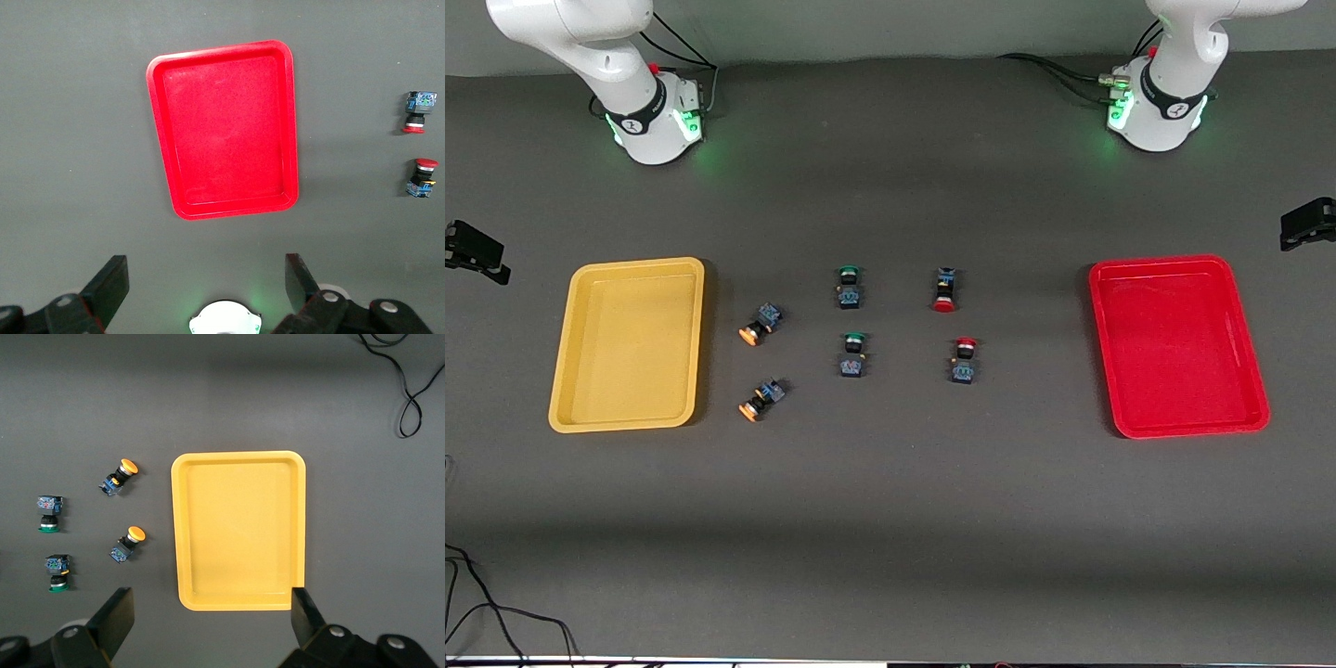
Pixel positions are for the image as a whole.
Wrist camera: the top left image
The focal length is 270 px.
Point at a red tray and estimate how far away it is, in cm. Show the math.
Location: (225, 133)
Edge pixels: (216, 48), (239, 215)
Size in pixels = √((239 - 216)² + (215 - 48)²) = 169 px
True size ≈ 33.2 cm
Depth = focal length · true size / size in pixels = 270 · 33.2 / 169 = 53.0 cm
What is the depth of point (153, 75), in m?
0.482
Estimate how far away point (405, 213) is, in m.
0.605
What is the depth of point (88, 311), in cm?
9.6
